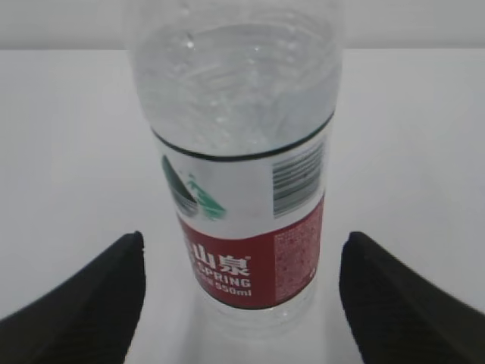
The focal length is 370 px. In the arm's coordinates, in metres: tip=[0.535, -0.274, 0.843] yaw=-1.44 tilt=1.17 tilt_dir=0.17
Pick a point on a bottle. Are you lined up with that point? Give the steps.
Bottle: pixel (246, 149)
Going straight down, the gripper lands at: (246, 298)
Error right in the picture: about 0.004 m
Error up in the picture: about 0.012 m
Picture right, in the arm's axes = (cos(yaw), sin(yaw)) = (cos(-1.44), sin(-1.44)) = (0.130, -0.991)
Picture up, in the arm's axes = (-sin(yaw), cos(yaw)) = (0.991, 0.130)
Move = error right * picture right + error up * picture up = 0.004 * (0.130, -0.991) + 0.012 * (0.991, 0.130) = (0.012, -0.002) m
Target = tip + move = (0.535, -0.274) + (0.012, -0.002) = (0.547, -0.276) m
Length of the move = sqrt(0.012^2 + (-0.002)^2) = 0.012 m
Lined up (within 0.02 m)? 0.012 < 0.02, so yes
